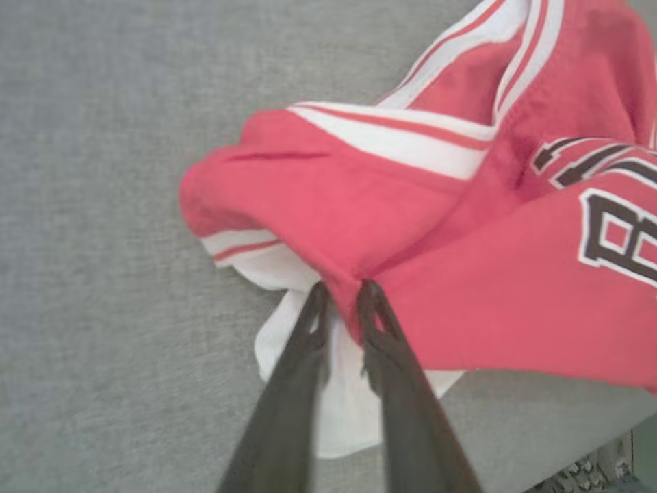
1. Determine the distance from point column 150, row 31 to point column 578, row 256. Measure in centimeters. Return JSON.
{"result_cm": 16.5}
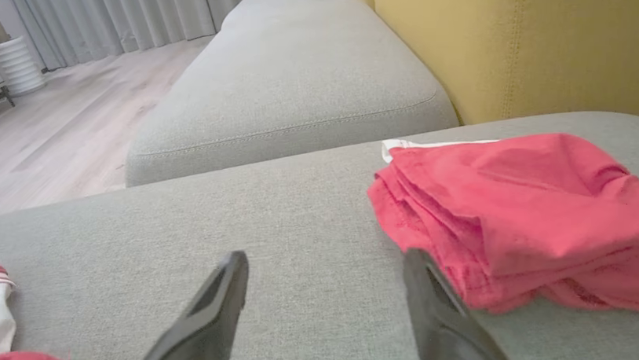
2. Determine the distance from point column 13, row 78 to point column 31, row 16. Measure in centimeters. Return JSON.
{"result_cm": 92.2}
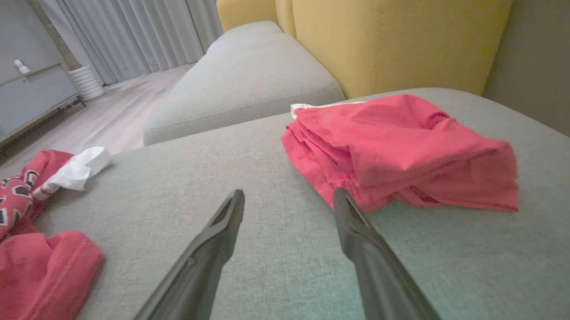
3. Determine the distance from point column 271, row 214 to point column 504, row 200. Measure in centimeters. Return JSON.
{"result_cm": 17.9}
